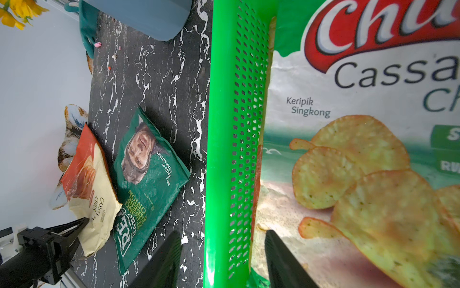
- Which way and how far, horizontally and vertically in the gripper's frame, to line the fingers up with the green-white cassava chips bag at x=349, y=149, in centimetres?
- Right by 9.8 cm, up by 2.9 cm
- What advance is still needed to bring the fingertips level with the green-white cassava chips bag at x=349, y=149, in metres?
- Around 0.050 m
